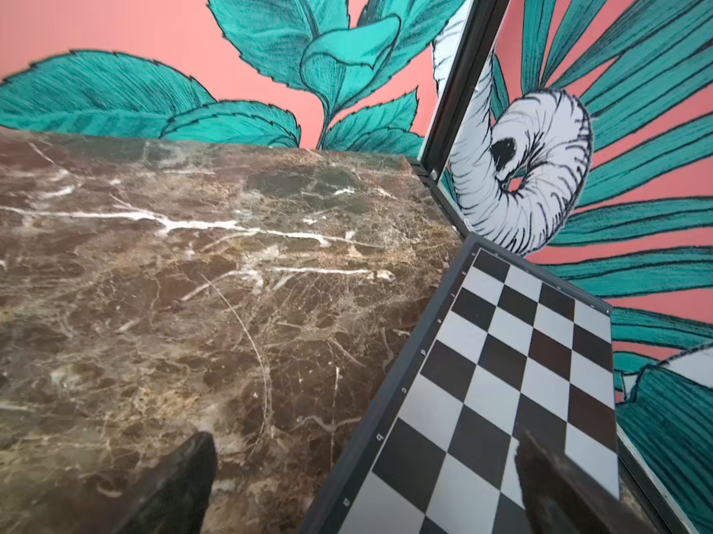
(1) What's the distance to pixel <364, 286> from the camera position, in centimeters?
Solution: 25.8 cm
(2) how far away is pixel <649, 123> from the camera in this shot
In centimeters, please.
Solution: 23.3 cm
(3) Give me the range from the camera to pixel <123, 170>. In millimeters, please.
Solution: 301 mm
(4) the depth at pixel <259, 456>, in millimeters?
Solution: 160 mm
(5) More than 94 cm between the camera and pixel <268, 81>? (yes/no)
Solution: no
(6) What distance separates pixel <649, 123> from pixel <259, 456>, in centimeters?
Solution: 35.6 cm
